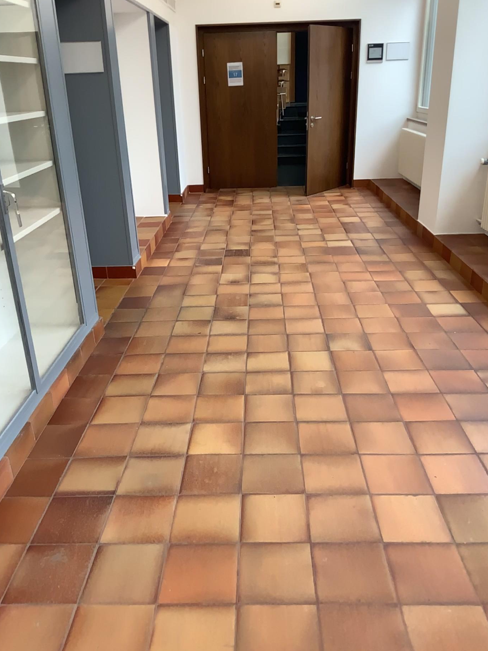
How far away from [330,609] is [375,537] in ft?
1.16

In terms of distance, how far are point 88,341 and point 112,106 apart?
200 centimetres

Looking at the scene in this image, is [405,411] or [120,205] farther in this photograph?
[120,205]

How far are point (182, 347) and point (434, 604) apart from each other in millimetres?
2113

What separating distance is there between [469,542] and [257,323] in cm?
211

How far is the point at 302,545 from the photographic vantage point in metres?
1.98

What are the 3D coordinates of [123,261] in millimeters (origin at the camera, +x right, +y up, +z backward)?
(-1006, 533, -4739)

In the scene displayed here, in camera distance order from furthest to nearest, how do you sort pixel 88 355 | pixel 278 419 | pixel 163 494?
pixel 88 355, pixel 278 419, pixel 163 494

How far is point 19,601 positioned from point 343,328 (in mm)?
2470

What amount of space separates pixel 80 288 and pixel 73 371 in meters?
0.56

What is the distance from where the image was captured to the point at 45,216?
10.3ft

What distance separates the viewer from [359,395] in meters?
2.91

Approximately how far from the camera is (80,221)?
337cm

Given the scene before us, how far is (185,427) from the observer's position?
268 cm

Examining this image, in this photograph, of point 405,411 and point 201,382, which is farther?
point 201,382

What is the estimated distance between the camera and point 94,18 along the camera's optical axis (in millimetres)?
4208

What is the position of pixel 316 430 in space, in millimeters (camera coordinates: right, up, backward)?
(334, -484, -2632)

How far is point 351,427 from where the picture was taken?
264 centimetres

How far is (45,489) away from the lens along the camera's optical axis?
2290 millimetres

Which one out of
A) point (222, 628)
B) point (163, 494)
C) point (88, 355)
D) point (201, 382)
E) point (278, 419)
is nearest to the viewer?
point (222, 628)

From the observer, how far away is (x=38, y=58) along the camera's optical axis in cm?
289

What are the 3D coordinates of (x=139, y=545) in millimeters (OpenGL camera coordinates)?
(-365, -771, -2003)

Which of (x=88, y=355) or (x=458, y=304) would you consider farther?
(x=458, y=304)
